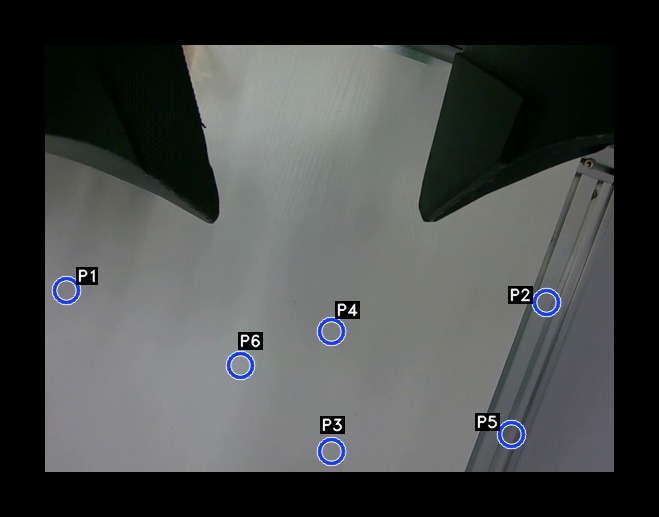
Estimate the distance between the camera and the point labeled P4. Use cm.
40.9 centimeters
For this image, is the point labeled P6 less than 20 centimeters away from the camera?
no
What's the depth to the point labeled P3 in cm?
42.5 centimeters
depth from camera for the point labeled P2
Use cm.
43.1 centimeters
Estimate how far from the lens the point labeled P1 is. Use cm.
39.5 centimeters
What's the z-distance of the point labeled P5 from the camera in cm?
44.8 centimeters
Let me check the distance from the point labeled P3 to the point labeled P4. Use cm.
15.2 centimeters
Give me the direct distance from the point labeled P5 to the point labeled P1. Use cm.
57.6 centimeters
